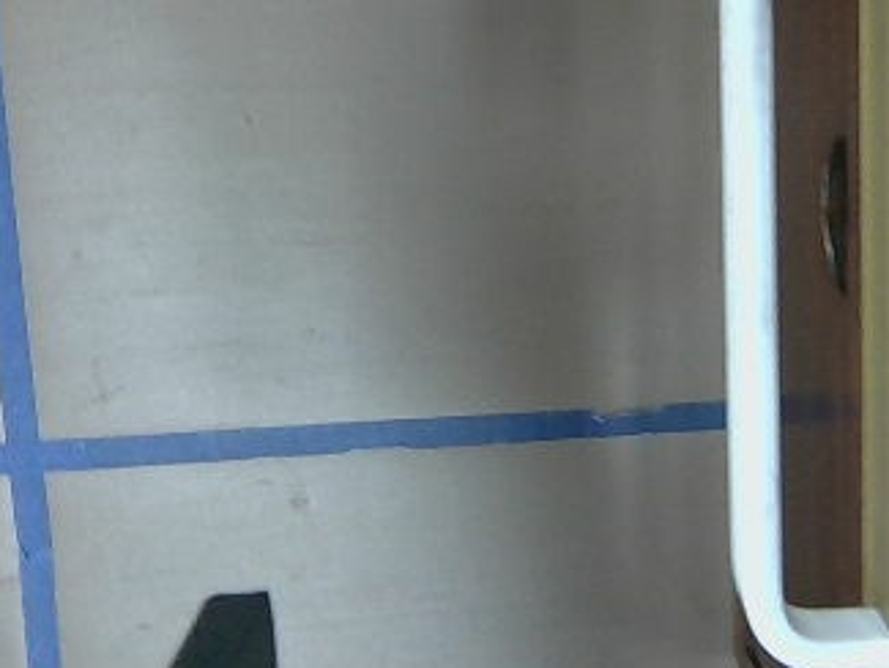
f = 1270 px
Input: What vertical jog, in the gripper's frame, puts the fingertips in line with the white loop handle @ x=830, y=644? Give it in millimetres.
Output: 49 millimetres down
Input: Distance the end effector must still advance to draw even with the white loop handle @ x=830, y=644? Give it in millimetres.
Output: 87 millimetres
